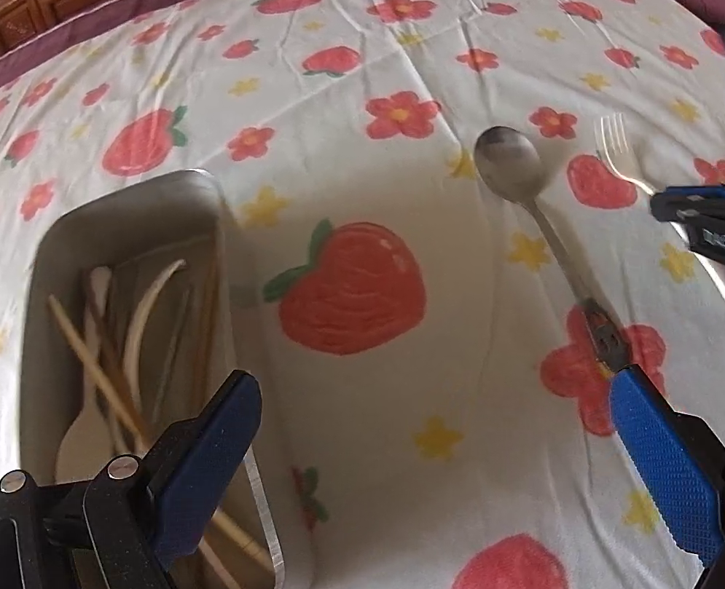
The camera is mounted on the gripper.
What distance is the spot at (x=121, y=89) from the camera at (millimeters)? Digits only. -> 372
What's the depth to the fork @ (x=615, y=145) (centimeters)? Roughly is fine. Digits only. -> 26
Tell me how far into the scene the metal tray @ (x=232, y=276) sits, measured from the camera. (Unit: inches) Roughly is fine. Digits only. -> 8
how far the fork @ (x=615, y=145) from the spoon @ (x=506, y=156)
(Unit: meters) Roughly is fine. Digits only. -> 0.09
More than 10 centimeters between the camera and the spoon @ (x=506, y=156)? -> Yes.
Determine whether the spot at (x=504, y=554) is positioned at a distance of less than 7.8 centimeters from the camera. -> No.
